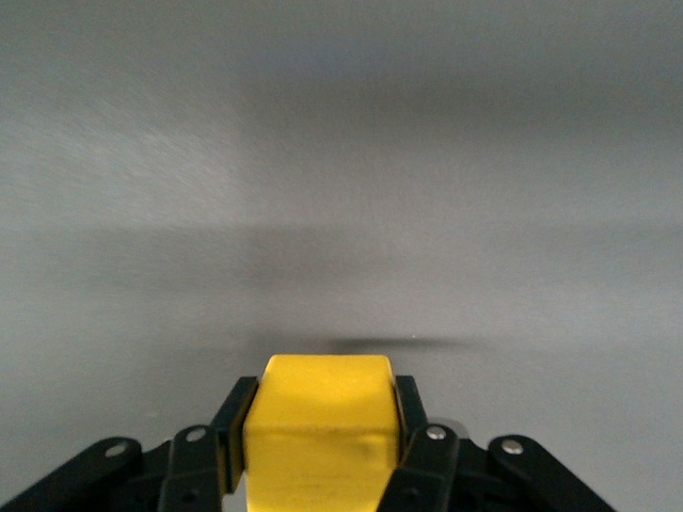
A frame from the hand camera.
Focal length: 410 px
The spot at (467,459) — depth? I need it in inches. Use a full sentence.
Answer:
The distance between the lens and the spot at (467,459) is 4.3in.
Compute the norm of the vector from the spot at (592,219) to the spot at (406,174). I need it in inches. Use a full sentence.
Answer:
The segment joining the spot at (592,219) and the spot at (406,174) has a length of 3.8in.
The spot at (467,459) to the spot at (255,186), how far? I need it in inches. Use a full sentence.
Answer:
The spot at (467,459) and the spot at (255,186) sit about 5.7in from each other.
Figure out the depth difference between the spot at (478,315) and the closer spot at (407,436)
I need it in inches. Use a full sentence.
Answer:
Along the optical axis, the spot at (478,315) is offset behind the spot at (407,436) by 3.5in.
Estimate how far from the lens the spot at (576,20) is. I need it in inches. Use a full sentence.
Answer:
The distance from the camera to the spot at (576,20) is 7.4in.
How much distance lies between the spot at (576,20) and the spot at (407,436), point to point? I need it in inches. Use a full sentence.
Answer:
The actual distance between the spot at (576,20) and the spot at (407,436) is close to 7.7in.
